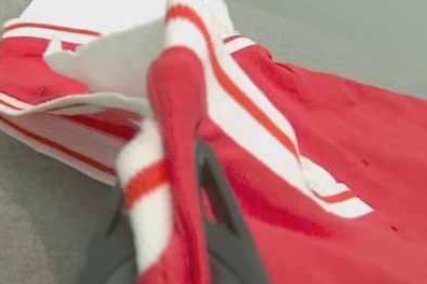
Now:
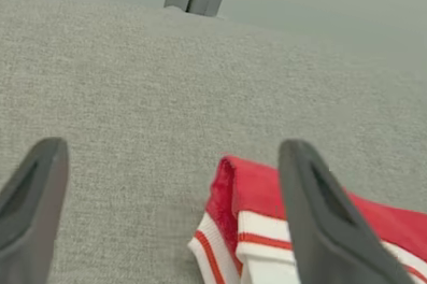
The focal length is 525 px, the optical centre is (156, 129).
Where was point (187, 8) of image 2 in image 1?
out of view
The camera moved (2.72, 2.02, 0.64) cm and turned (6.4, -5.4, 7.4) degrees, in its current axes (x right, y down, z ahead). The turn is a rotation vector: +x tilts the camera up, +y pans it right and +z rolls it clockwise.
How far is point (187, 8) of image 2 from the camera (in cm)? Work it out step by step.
Same point in image 1: out of view, so can't triangulate
Depth ~ 71.9 cm
